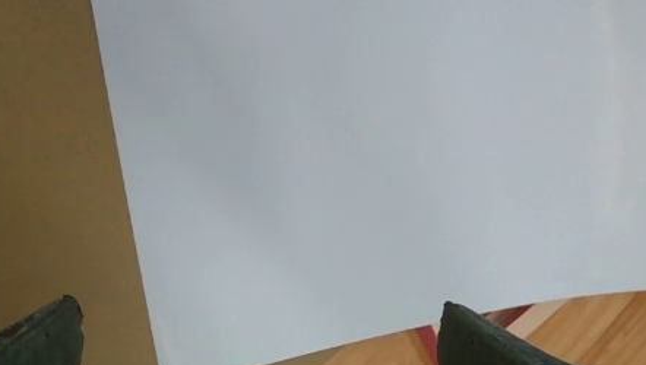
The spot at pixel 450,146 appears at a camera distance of 14.3 in.
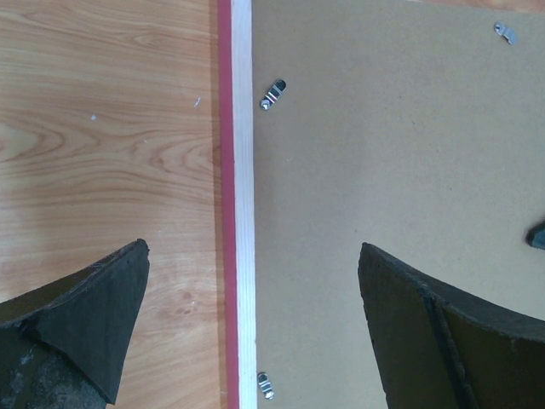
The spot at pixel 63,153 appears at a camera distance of 7.8 in.
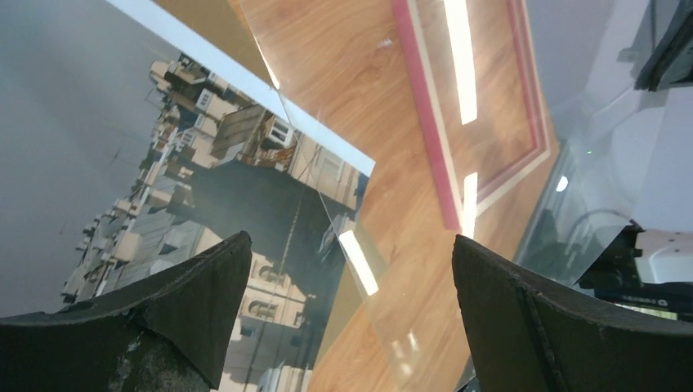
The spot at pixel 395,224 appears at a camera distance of 14.2 in.
